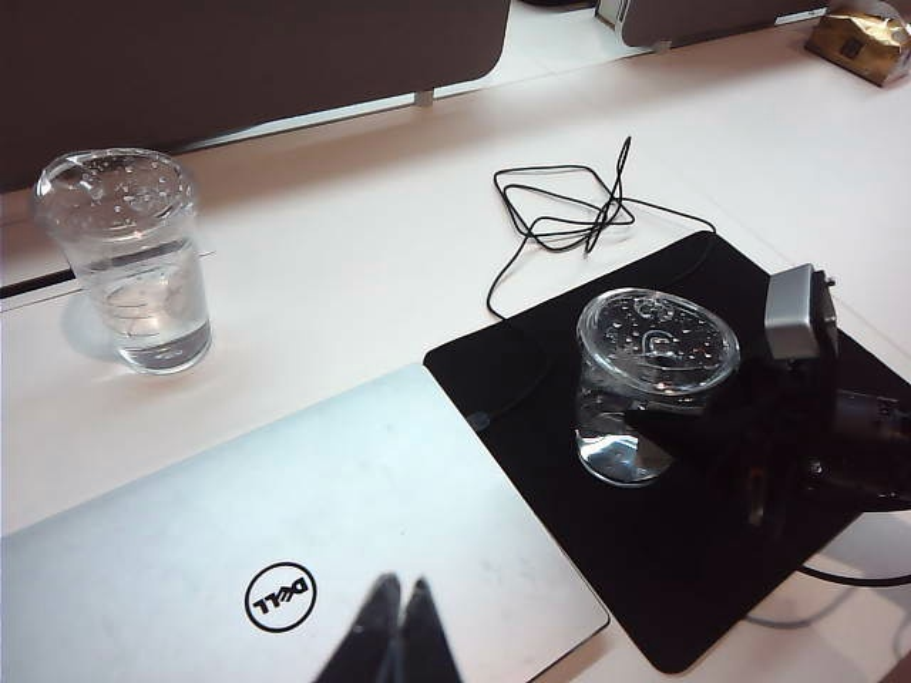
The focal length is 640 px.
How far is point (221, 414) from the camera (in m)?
0.477
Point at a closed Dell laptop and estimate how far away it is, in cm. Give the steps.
Position in the image: (271, 569)
Endpoints: (36, 524), (541, 524)
Apparent size = 541 - 36 = 505 px
True size ≈ 31.2 cm
Depth = focal length * true size / apparent size = 640 * 31.2 / 505 = 39.5 cm
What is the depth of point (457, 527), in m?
0.422
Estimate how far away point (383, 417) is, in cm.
47.0
